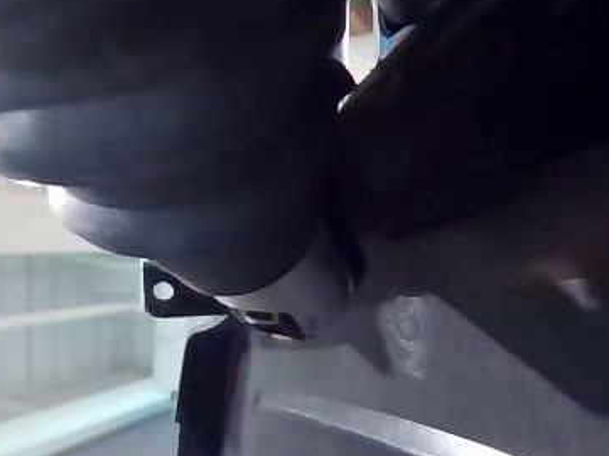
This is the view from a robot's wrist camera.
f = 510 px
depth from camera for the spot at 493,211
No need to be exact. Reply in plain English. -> Depth: 71 mm.
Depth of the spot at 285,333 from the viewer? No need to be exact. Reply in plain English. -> I'd say 92 mm.
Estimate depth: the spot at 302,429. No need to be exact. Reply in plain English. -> Roughly 100 mm.
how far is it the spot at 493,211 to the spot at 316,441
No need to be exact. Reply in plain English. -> Best guess: 57 mm.
